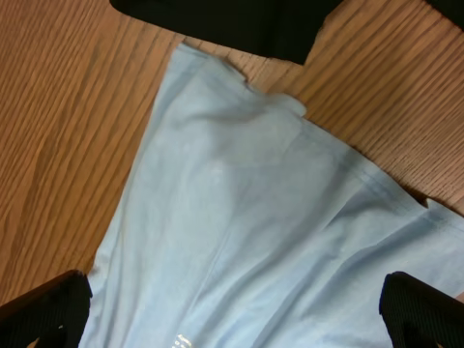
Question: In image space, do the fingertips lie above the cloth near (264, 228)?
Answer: no

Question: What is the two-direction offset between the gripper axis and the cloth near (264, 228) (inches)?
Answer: right by 1in, then down by 3in

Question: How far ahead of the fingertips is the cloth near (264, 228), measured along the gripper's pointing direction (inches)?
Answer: 6in

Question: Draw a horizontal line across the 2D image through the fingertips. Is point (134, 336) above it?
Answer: no

